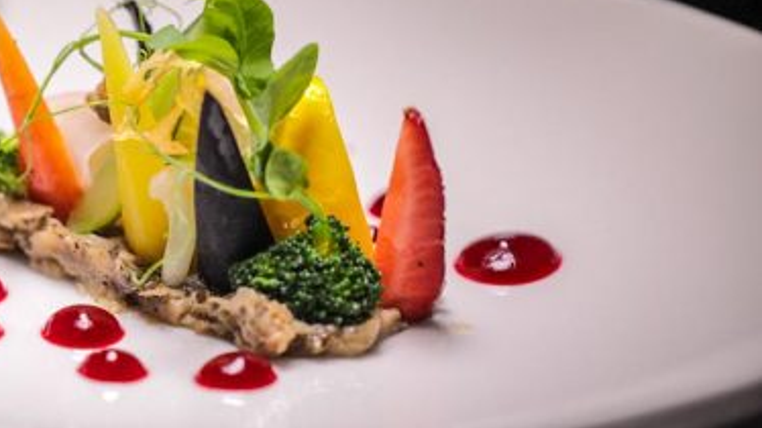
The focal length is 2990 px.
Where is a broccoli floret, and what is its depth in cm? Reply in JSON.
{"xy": [314, 274], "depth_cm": 63.1}
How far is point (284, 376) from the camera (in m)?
0.617
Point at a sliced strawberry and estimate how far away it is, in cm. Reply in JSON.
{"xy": [412, 225], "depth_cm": 64.7}
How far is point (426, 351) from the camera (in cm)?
63.3
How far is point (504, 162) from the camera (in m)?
0.725
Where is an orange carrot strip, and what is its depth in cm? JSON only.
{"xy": [39, 125], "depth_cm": 69.0}
